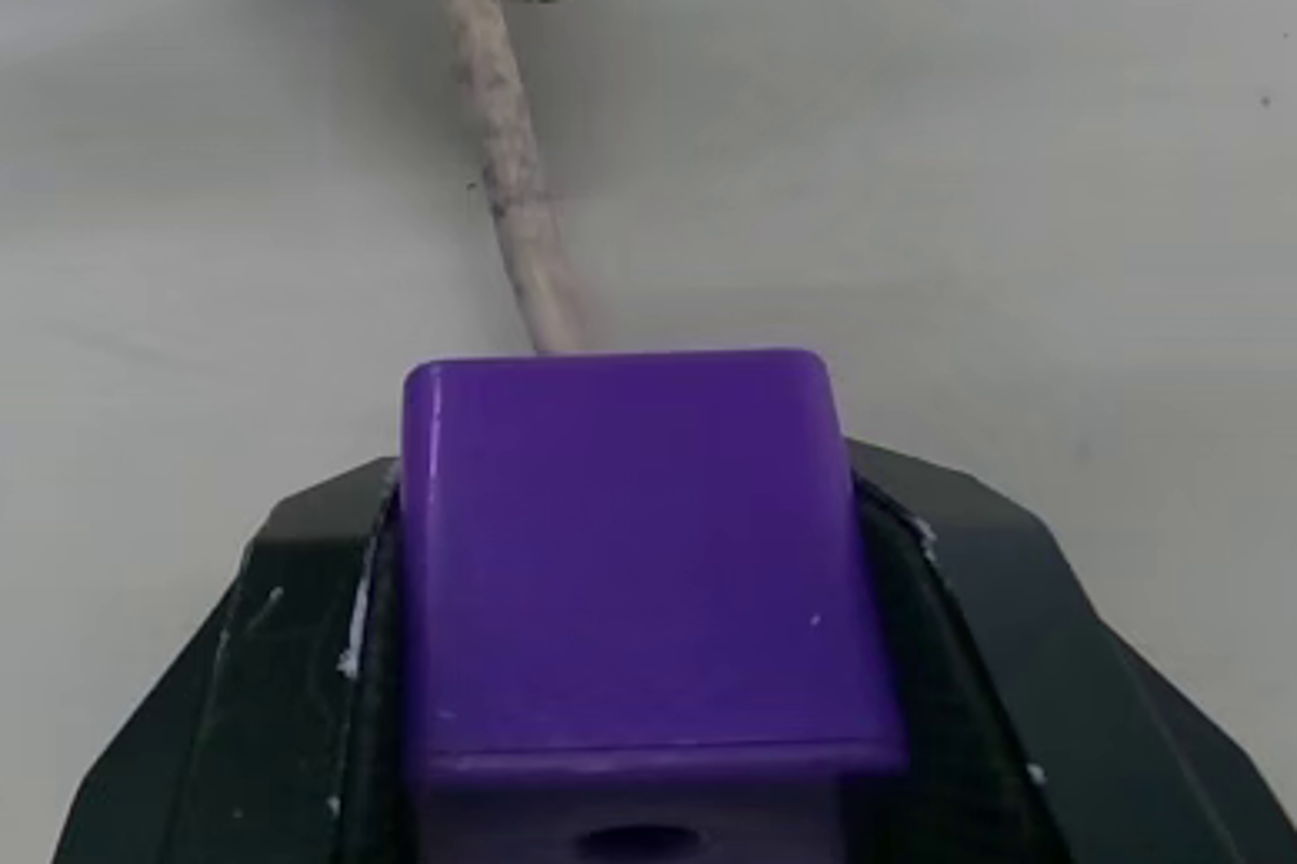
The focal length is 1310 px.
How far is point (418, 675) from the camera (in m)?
0.074
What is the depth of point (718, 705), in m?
0.071
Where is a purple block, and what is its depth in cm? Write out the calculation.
Position in the image: (648, 608)
Opposite edges: (409, 637), (879, 627)
Apparent size = sqrt((879 - 409)^2 + (637 - 627)^2) = 470 px
True size: about 2.7 cm
Depth = focal length * true size / apparent size = 1310 * 2.7 / 470 = 7.5 cm
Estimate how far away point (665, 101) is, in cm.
12.7
